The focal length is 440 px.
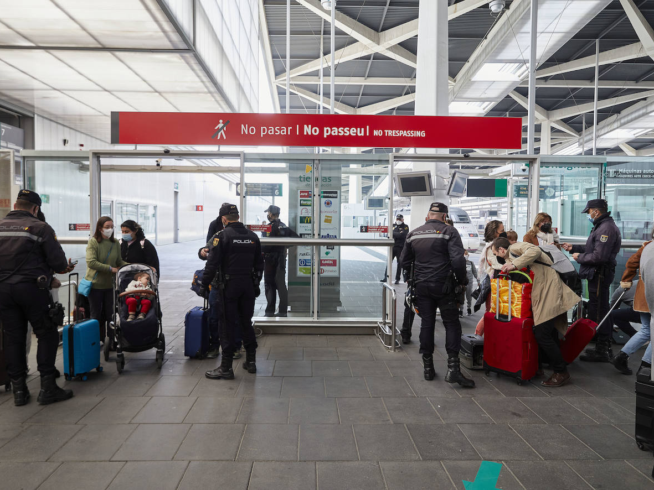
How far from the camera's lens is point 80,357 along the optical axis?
4.68 meters

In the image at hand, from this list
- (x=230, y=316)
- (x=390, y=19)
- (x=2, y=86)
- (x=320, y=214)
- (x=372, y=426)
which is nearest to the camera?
(x=372, y=426)

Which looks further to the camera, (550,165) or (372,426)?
(550,165)

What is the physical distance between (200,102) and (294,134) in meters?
8.43

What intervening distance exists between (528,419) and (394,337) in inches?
88.3

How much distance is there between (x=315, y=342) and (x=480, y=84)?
13.4 meters

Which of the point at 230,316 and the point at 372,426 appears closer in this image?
the point at 372,426

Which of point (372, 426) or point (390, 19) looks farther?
point (390, 19)

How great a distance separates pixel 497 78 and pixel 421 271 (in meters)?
13.0

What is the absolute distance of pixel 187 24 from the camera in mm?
8998

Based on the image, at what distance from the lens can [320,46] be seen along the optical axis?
58.8 ft

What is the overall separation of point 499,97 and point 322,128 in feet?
45.3

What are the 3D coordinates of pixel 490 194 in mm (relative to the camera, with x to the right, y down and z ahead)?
(6573, -2010, 17565)

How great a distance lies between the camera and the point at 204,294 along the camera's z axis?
540 cm

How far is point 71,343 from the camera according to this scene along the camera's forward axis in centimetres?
463

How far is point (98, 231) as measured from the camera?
561 cm

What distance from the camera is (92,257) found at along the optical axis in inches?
215

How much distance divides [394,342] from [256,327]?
2.25m

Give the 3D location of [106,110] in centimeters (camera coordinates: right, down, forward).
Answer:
(-674, -412, 1342)

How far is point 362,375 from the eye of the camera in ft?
16.5

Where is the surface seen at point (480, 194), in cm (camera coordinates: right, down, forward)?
(628, -207, 1788)

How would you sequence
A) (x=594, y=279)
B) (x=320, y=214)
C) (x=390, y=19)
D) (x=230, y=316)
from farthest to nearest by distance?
(x=390, y=19) > (x=320, y=214) > (x=594, y=279) > (x=230, y=316)

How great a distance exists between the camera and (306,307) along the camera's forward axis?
716 cm
